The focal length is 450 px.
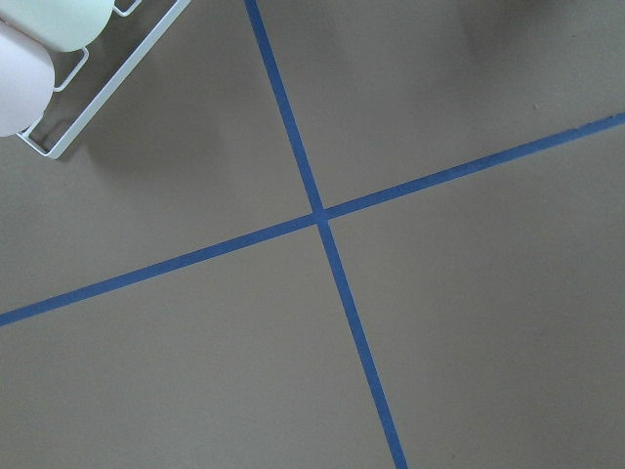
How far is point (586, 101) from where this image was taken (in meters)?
0.390

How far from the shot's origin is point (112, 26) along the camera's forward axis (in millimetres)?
395

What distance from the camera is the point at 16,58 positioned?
0.285 m

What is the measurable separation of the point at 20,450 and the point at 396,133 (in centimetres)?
42.8

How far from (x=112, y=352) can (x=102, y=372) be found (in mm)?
20

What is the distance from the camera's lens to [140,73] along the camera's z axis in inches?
15.60

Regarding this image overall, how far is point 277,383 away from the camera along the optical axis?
0.390 metres

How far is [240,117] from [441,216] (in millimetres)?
194

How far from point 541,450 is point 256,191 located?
0.329 m

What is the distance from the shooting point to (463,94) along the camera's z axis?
0.392 metres

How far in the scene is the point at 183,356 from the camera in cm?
39.2

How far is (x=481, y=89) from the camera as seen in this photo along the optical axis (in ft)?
1.284

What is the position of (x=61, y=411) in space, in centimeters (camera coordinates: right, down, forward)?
(-21.9, 15.2, 39.3)

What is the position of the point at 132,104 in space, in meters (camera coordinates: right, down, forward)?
(-0.157, -0.116, 0.396)
